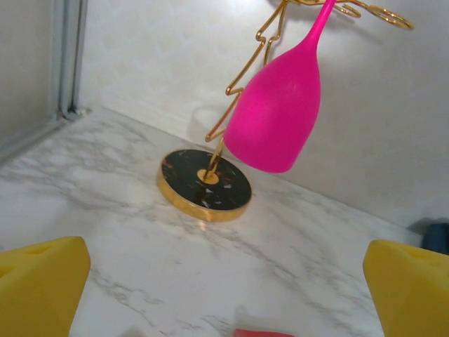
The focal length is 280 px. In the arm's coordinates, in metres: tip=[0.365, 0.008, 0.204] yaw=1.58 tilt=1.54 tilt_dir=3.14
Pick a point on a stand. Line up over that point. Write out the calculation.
Stand: pixel (203, 187)
Where the gripper would land: below the picture
Offset right in the picture: about 0.023 m
Offset up in the picture: about 0.271 m
Picture right, in the arm's axes = (cos(yaw), sin(yaw)) = (cos(1.58), sin(1.58)) = (-0.009, 1.000)
Picture up, in the arm's axes = (-sin(yaw), cos(yaw)) = (-1.000, -0.009)
Move = offset right * picture right + offset up * picture up = 0.023 * (-0.009, 1.000) + 0.271 * (-1.000, -0.009) = (-0.271, 0.021) m
New position = tip + move = (0.365, 0.008) + (-0.271, 0.021) = (0.094, 0.029) m
Length of the move = sqrt((-0.271)^2 + 0.021^2) = 0.272 m
Lined up before the move (within 0.02 m)? 0.272 >= 0.02, so no
